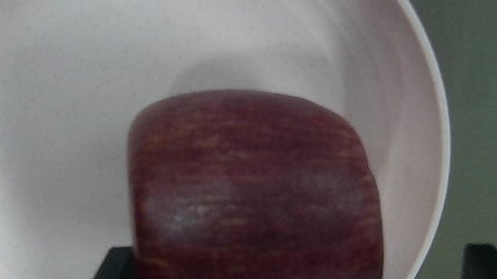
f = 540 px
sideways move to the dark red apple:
1.1 centimetres to the left
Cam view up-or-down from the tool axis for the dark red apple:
up
